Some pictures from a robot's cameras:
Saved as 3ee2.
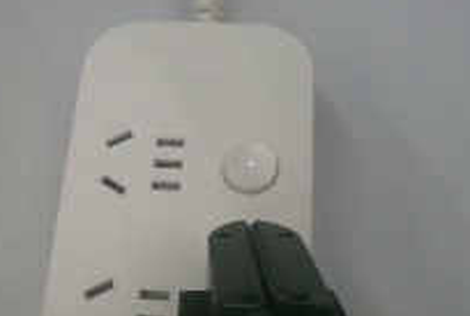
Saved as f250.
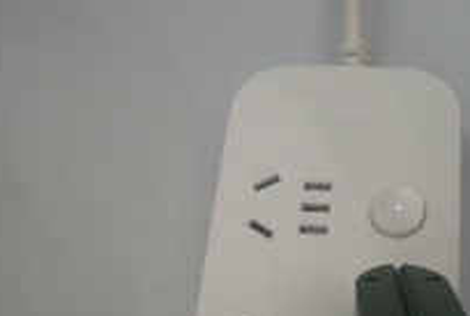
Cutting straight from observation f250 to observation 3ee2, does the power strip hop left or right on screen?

left

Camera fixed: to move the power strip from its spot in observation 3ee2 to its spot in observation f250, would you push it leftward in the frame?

no

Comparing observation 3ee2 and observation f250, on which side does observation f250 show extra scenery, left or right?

left

